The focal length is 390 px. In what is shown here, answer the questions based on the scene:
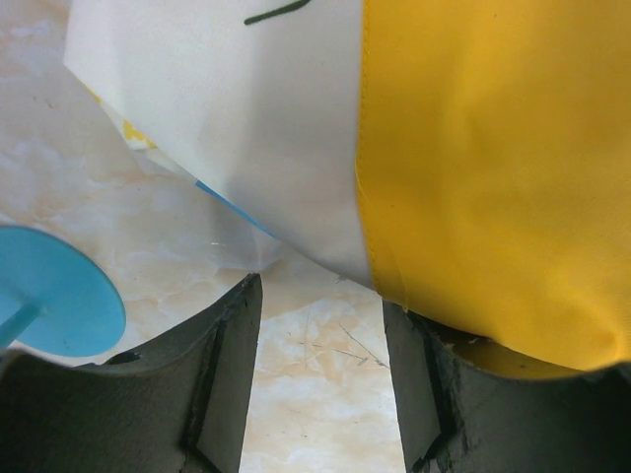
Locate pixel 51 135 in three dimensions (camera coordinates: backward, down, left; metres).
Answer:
(-0.132, -0.035, 0.093)

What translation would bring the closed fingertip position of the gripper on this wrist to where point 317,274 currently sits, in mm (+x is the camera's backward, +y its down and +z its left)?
(-2, -5, 2)

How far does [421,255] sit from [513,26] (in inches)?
1.92

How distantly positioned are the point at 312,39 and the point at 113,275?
13.4 cm

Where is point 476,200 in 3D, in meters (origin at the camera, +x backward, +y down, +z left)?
(-0.084, -0.008, -0.034)

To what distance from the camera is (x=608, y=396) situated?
1.42 inches

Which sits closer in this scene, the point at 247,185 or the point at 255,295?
the point at 247,185

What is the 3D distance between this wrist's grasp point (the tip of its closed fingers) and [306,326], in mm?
27

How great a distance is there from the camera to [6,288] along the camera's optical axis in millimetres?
167

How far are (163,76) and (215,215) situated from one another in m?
0.066

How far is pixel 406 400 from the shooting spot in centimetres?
10.7

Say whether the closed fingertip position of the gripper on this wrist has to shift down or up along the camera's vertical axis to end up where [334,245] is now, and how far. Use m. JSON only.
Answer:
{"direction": "up", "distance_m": 0.017}

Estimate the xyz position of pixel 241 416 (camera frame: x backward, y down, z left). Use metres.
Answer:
(-0.114, 0.053, 0.024)

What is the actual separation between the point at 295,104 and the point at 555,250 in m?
0.064

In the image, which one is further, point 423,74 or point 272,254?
point 272,254

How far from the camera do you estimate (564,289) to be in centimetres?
8.3

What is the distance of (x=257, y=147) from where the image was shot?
0.284 feet

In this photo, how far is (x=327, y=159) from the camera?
8.7cm

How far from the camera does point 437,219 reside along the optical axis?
0.086 meters

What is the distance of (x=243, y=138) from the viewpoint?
8.6 centimetres

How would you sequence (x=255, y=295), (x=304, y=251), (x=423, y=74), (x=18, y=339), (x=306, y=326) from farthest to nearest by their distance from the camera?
(x=18, y=339) > (x=306, y=326) > (x=255, y=295) > (x=304, y=251) > (x=423, y=74)

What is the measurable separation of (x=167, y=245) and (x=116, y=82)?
79 mm

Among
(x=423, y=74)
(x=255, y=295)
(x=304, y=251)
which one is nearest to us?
(x=423, y=74)

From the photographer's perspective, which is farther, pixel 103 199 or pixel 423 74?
pixel 103 199

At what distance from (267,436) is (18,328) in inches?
5.24

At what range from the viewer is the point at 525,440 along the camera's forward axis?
5.1 cm

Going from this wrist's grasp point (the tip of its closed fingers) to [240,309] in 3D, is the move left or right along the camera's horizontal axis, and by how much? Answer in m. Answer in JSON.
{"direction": "left", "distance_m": 0.024}
